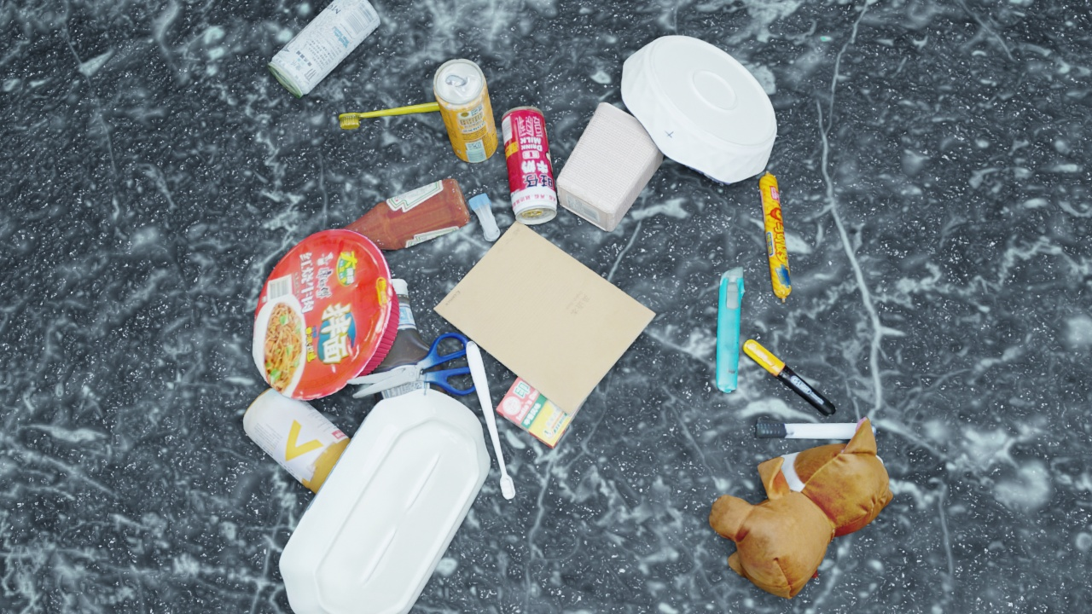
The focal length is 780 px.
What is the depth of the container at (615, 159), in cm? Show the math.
Edges: (637, 120), (581, 217)
True size parallel to the image plane ≈ 13.2 cm
Size in pixels = sqrt((637 - 581)^2 + (217 - 120)^2) = 112 px
Distance = focal length * true size / size in pixels = 780 * 13.2 / 112 = 91.9 cm
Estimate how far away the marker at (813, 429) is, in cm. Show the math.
Edges: (754, 428), (856, 431)
True size parallel to the image plane ≈ 11.2 cm
Size in pixels = sqrt((856 - 754)^2 + (431 - 428)^2) = 102 px
Distance = focal length * true size / size in pixels = 780 * 11.2 / 102 = 85.6 cm
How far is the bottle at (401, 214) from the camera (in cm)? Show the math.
Edges: (347, 229), (461, 189)
True size parallel to the image plane ≈ 14.2 cm
Size in pixels = sqrt((461 - 347)^2 + (229 - 189)^2) = 121 px
Distance = focal length * true size / size in pixels = 780 * 14.2 / 121 = 91.5 cm
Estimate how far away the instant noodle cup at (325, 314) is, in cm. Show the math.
Edges: (323, 230), (323, 397)
True size parallel to the image plane ≈ 18.6 cm
Size in pixels = 397 - 230 = 167 px
Distance = focal length * true size / size in pixels = 780 * 18.6 / 167 = 86.9 cm
